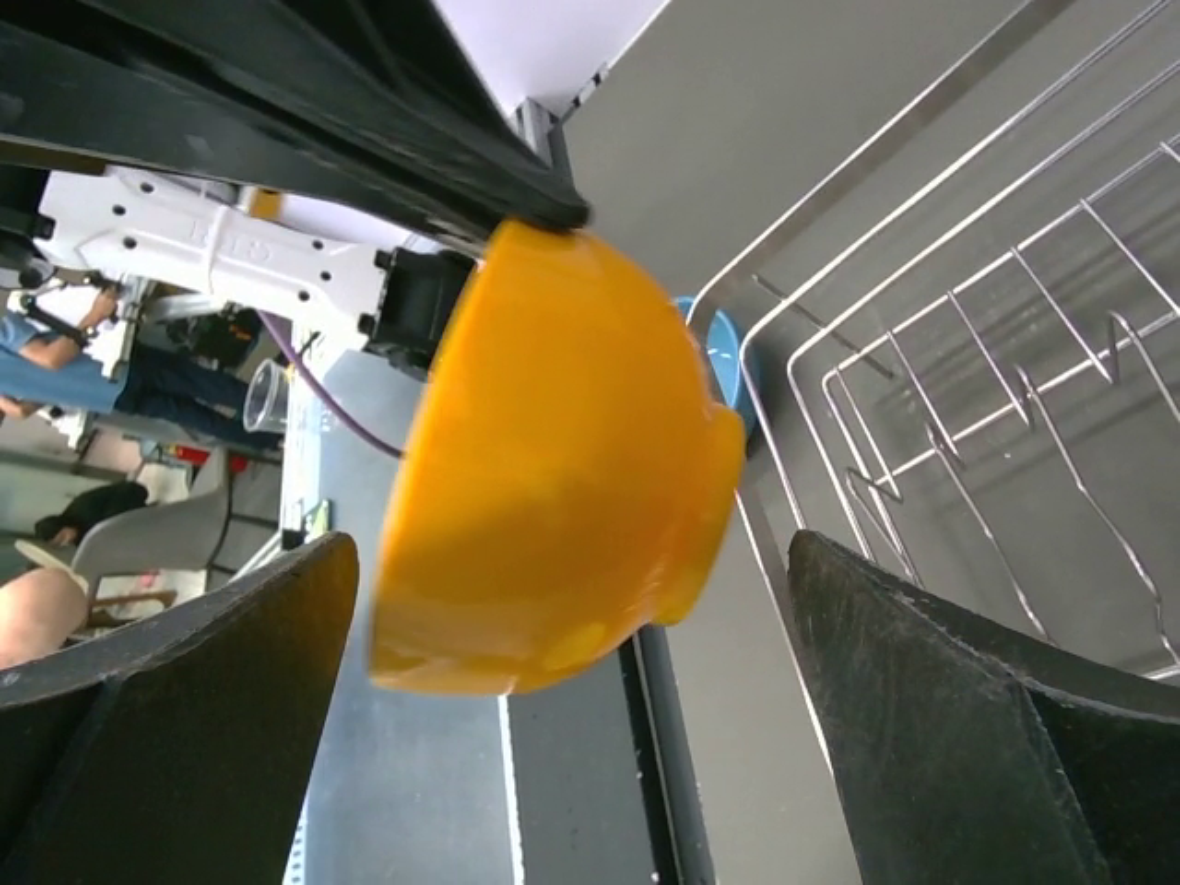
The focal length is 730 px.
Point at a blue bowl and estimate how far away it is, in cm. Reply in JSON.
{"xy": [723, 345], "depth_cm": 44.1}
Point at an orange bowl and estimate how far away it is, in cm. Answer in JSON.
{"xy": [563, 498], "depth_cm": 11.9}
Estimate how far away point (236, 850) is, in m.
0.098
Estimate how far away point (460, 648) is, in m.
0.126
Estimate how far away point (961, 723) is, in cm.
8.2
